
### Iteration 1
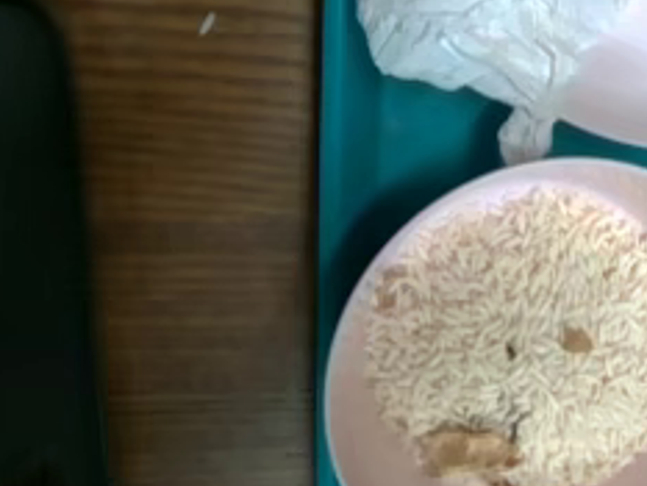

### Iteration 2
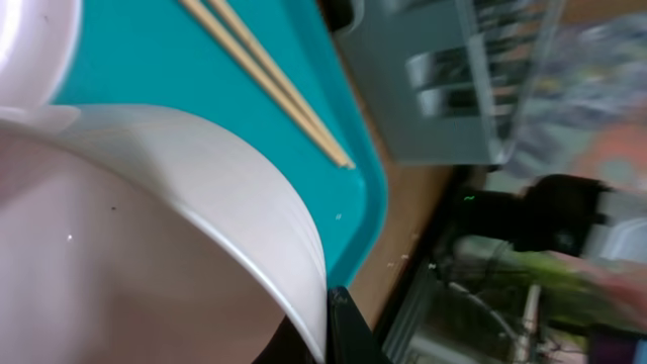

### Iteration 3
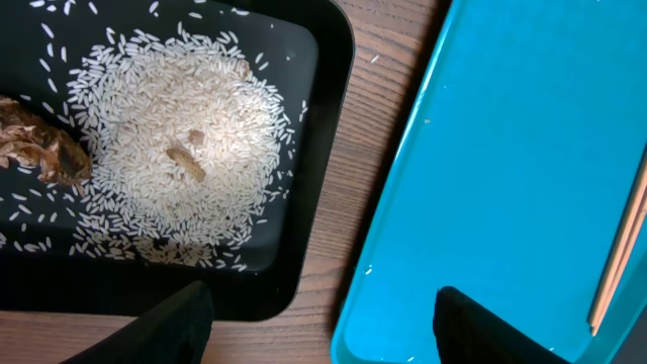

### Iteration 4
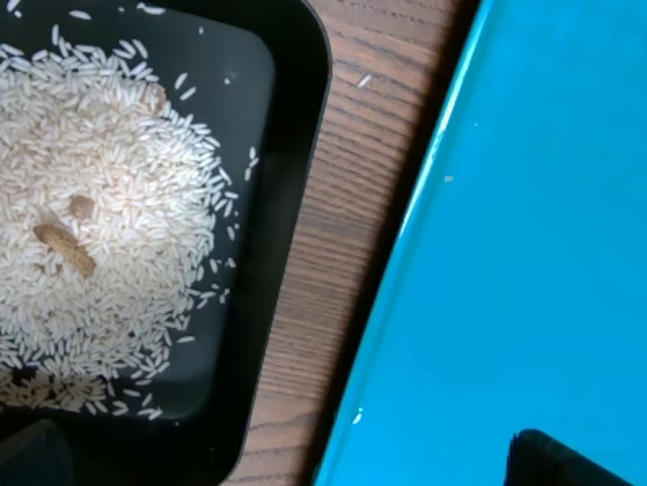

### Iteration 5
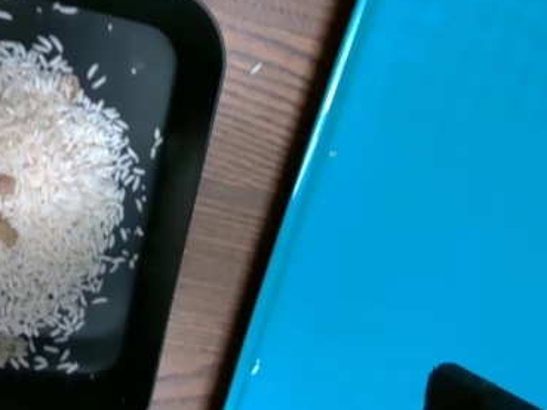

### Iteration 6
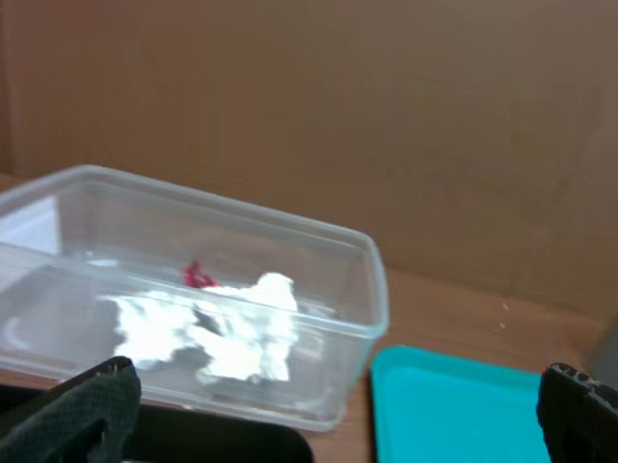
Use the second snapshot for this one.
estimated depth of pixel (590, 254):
32 cm
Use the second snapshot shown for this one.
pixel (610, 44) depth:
73 cm
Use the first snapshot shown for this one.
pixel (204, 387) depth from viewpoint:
27 cm
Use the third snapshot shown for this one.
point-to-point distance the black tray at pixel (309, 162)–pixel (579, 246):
27 cm
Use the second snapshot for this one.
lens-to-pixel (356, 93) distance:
29 cm
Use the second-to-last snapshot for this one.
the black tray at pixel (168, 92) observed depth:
21 cm
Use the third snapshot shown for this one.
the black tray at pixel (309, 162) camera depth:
21 cm
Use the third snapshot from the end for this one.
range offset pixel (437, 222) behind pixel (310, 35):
7 cm
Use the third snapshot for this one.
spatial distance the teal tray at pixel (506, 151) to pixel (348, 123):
13 cm
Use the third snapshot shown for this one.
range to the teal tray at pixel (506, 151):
25 cm
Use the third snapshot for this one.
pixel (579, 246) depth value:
30 cm
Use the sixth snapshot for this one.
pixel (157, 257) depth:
49 cm
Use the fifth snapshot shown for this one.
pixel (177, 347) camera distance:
24 cm
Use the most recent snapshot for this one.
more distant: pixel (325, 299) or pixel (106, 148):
Pixel (106, 148)
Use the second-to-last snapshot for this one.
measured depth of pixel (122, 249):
21 cm
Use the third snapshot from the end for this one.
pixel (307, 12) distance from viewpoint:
16 cm
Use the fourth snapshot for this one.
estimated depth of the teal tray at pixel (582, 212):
26 cm
